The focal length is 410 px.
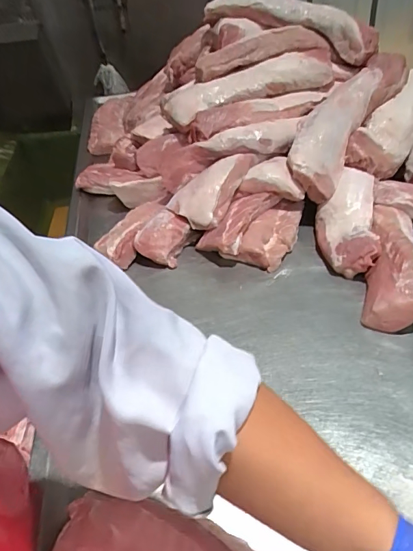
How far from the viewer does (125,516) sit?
45.9cm

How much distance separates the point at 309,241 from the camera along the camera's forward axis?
932mm

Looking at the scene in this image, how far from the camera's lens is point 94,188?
43.85 inches

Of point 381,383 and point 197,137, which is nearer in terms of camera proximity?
point 381,383

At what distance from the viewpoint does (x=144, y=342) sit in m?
0.28

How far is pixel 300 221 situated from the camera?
3.182ft

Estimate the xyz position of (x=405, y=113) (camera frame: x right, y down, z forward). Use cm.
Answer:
(49.9, -40.5, 102.7)

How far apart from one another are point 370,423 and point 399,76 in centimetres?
91.8

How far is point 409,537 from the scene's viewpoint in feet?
0.77

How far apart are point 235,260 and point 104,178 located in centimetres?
45.7

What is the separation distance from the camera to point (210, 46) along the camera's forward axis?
3.562ft

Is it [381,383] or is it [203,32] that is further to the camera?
[203,32]

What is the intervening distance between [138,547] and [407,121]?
106.8 centimetres

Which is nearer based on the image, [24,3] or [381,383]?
[381,383]

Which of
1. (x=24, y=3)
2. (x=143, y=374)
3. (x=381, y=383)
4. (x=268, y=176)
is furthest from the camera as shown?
(x=24, y=3)

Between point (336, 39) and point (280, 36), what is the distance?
14.6cm

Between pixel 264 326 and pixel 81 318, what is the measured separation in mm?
522

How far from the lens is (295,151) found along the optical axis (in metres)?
0.93

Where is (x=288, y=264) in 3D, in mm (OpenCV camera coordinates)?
(173, -24, 869)

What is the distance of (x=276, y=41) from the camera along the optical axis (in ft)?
3.39

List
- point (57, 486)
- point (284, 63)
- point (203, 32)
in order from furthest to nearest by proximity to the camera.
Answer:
point (203, 32)
point (284, 63)
point (57, 486)

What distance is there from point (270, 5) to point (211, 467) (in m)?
1.13

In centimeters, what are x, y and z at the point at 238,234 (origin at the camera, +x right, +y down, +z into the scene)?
(6.9, -8.6, 86.9)
